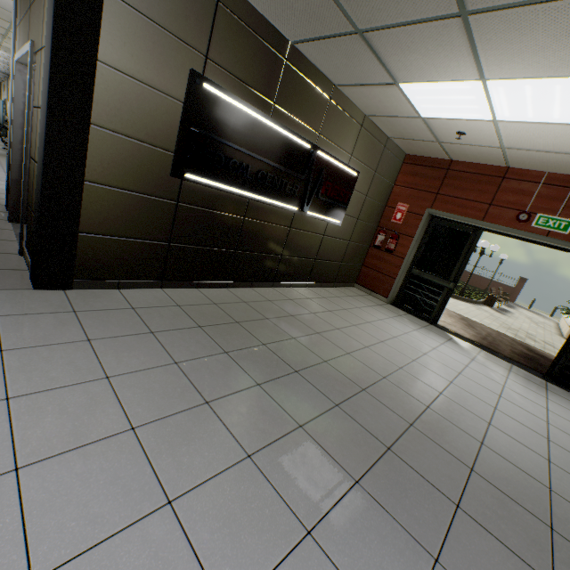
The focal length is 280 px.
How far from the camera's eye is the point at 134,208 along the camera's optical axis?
305cm

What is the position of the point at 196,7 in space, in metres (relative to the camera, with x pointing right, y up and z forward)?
(-0.84, 2.64, 2.72)

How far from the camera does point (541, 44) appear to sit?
2.32 metres

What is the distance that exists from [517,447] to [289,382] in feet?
7.50

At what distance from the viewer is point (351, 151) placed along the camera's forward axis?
5133 millimetres

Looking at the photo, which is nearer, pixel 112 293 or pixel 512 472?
pixel 512 472

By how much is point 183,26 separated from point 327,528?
4092 mm

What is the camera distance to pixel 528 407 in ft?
12.0

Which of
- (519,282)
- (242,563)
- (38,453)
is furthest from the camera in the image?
(519,282)

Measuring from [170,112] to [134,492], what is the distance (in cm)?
321

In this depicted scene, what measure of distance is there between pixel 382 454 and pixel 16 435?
2.23 metres

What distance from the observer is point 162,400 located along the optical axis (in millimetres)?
1944

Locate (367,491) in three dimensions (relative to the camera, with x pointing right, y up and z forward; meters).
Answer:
(0.51, -1.28, 1.77)

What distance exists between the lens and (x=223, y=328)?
10.4ft

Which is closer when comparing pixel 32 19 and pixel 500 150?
pixel 32 19

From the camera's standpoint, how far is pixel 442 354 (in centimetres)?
458

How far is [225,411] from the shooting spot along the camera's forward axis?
6.63 ft

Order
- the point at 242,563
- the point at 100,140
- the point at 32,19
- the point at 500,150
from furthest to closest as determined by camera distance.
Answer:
1. the point at 500,150
2. the point at 32,19
3. the point at 100,140
4. the point at 242,563

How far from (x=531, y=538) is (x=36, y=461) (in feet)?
9.47

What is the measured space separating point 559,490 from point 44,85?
5375mm

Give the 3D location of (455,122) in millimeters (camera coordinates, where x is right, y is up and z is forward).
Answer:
(2490, 2373, 4160)

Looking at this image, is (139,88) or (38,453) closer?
(38,453)

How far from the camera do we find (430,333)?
548cm
